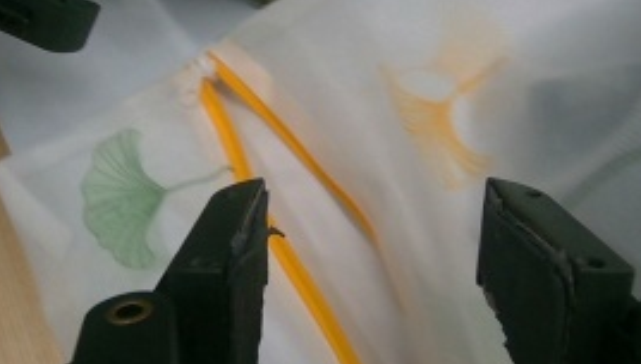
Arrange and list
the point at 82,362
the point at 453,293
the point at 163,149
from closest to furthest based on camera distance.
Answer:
1. the point at 82,362
2. the point at 453,293
3. the point at 163,149

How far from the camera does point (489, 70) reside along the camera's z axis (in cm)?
20.1

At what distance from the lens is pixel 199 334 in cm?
7.3

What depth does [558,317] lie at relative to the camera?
7.2 centimetres

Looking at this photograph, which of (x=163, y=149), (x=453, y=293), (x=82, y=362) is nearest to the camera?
(x=82, y=362)

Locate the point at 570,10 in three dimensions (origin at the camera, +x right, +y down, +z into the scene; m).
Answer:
(0.101, -0.069, 0.209)

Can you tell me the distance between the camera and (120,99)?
0.721ft

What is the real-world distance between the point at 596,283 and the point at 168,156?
6.55 inches

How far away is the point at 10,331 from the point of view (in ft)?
0.65

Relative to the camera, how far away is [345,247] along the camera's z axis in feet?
0.58

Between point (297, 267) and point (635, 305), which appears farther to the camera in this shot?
point (297, 267)

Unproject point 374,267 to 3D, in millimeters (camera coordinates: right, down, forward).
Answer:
(18, 28, 171)

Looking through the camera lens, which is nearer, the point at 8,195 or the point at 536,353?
the point at 536,353

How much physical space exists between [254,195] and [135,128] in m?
0.13

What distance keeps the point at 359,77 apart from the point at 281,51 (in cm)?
3.6

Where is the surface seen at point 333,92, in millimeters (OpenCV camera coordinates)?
(5, -35, 206)

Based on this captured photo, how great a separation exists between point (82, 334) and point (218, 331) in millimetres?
17

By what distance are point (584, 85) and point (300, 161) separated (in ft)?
0.36

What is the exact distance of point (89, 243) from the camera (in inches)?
7.48

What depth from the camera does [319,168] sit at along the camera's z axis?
190 millimetres

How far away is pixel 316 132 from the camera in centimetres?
19.8

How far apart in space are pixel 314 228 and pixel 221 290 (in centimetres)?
10.9

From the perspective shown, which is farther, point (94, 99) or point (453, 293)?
point (94, 99)
